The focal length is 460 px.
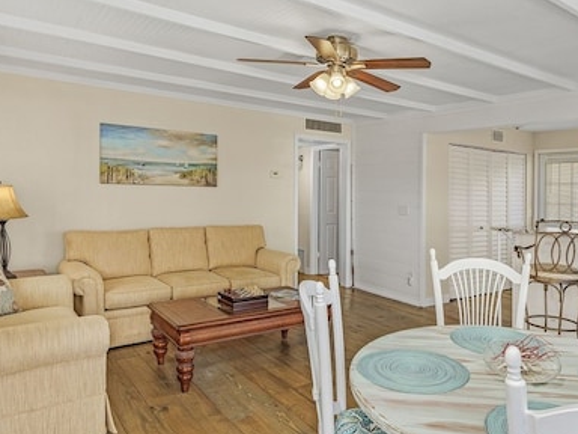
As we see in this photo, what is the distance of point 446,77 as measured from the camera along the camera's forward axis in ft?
12.5

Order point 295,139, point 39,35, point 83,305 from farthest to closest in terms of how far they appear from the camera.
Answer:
1. point 295,139
2. point 83,305
3. point 39,35

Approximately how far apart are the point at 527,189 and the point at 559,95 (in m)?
3.07

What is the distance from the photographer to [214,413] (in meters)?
2.98

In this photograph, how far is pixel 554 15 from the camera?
238cm

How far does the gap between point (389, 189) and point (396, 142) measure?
0.61 m

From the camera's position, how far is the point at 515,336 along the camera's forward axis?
1.99m

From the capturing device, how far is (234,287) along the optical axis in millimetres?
4483

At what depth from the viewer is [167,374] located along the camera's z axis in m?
3.60

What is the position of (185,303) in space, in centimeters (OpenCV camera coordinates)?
(-79, 67, 384)

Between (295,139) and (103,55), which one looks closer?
(103,55)

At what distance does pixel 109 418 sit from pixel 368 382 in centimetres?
180

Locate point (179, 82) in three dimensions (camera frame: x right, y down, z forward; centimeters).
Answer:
(-97, -124, 429)

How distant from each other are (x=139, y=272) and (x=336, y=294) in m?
3.23

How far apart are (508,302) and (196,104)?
4.38 m

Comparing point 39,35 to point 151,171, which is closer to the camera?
point 39,35

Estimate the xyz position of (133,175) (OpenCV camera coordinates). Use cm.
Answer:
(-155, -44, 492)

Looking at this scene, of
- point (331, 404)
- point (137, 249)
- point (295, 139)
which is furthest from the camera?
point (295, 139)

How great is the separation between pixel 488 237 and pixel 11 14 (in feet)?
18.5

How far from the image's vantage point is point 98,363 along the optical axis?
8.66 feet

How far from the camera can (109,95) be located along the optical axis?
15.6 ft

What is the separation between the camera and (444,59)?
3.31 meters
